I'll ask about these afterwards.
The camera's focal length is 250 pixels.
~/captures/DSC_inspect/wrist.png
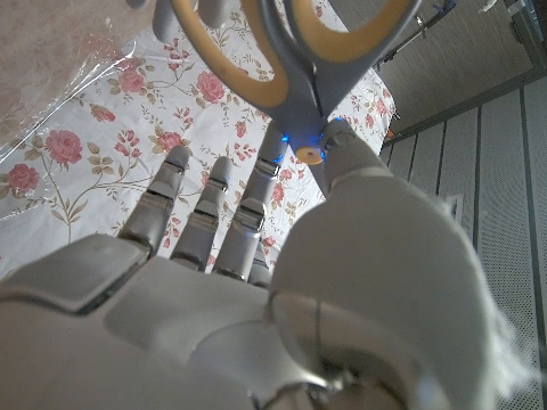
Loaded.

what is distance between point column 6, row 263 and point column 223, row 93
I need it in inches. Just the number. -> 23.4
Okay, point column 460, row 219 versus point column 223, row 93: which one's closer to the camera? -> point column 223, row 93
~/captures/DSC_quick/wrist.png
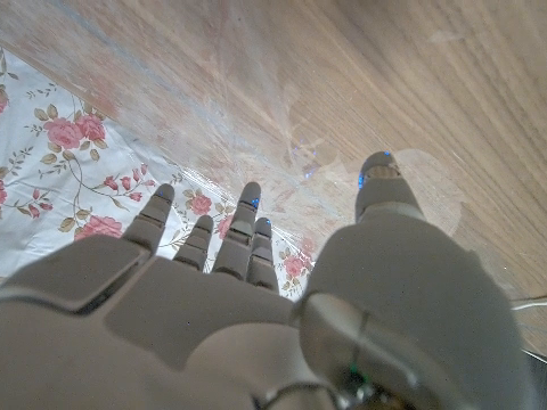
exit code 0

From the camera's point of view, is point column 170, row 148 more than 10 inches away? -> yes
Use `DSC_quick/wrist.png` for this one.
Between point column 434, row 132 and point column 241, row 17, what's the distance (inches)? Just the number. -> 6.0
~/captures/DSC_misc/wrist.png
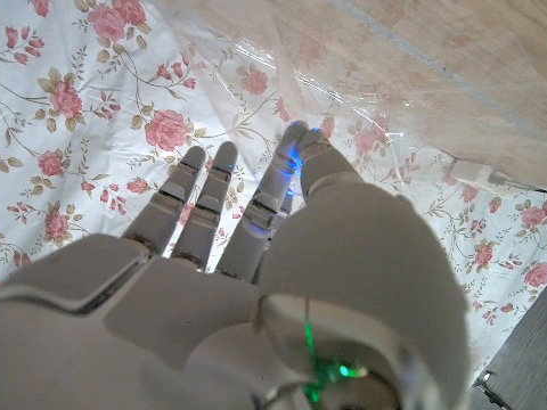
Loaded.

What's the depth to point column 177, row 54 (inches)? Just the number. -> 19.6
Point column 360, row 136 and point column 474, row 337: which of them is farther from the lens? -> point column 474, row 337
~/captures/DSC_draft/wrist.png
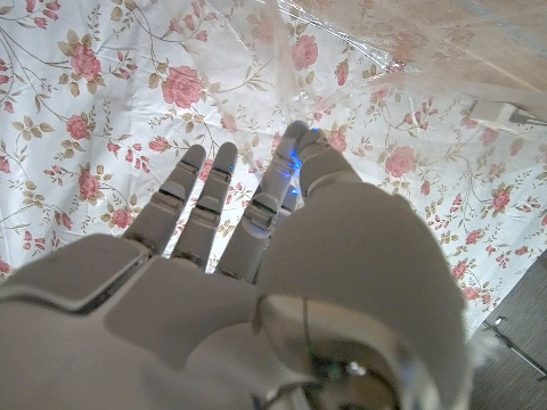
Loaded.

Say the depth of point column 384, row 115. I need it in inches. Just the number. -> 26.9
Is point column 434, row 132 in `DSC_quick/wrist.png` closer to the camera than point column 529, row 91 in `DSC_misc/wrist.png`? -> yes
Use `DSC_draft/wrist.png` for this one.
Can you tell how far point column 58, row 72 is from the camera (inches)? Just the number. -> 19.3
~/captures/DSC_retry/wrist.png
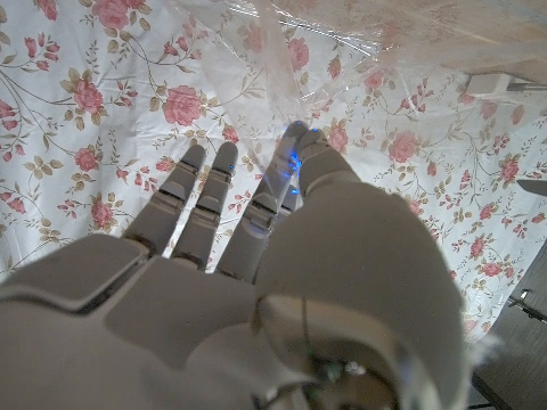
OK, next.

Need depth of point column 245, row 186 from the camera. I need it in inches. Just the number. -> 26.5
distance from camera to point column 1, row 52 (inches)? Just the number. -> 17.1
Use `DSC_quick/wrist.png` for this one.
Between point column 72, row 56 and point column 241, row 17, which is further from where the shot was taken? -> point column 72, row 56
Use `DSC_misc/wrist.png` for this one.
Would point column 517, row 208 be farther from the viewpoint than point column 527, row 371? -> no
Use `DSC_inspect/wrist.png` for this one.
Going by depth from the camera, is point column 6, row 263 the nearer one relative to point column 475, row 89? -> yes
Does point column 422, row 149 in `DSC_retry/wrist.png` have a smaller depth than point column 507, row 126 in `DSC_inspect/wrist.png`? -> yes
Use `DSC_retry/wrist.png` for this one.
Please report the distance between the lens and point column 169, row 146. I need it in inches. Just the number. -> 22.9
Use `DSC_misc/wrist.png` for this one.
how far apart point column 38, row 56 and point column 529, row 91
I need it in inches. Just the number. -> 29.1
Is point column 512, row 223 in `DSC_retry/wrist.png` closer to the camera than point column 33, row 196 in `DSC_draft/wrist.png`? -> no
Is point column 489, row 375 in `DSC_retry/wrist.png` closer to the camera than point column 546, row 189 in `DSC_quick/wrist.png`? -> no
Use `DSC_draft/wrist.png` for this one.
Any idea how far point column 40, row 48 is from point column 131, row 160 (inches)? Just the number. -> 9.7
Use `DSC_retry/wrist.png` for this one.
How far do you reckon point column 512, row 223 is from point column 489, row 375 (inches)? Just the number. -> 57.7
